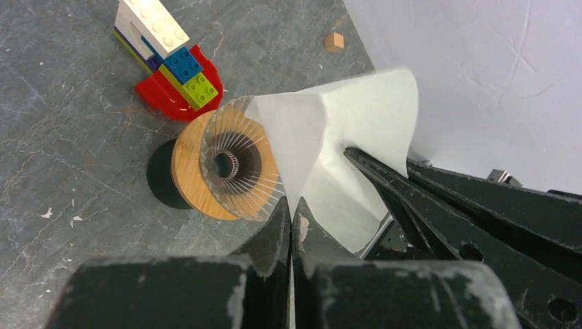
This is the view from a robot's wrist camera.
- Distance from camera to the point at 168,28: does it exceed 170 millimeters?
- Yes
- Distance from camera to the point at 565,246: does it exceed 46 millimeters?
- Yes
- Distance from camera to the point at 301,222: does it exceed 200 millimeters?
- No
- Distance from camera to the point at 91,152: does it exceed 700 millimeters?
- No
- Distance from camera to the point at 316,200: does it exceed 300 millimeters?
- No
- Distance from camera to the point at 277,232: does it exceed 50 millimeters?
- Yes
